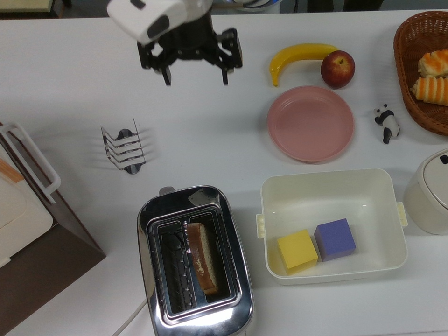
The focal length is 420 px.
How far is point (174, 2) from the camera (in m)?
0.484
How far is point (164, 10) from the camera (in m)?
0.484
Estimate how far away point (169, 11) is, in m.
0.491
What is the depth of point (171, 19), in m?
0.502
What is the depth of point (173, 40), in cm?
55.7
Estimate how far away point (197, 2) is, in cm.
50.4
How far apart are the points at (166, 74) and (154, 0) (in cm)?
18.5
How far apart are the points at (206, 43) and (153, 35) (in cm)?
11.2
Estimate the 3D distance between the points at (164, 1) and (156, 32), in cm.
3.9
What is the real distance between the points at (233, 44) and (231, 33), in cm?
1.5
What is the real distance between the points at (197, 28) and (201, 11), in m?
0.030
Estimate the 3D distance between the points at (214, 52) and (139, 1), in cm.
16.3
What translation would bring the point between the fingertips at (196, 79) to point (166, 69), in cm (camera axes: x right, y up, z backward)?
-4.1, 0.9, 3.0
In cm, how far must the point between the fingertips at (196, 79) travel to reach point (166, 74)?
5.2
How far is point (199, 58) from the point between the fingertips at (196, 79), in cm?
6.7
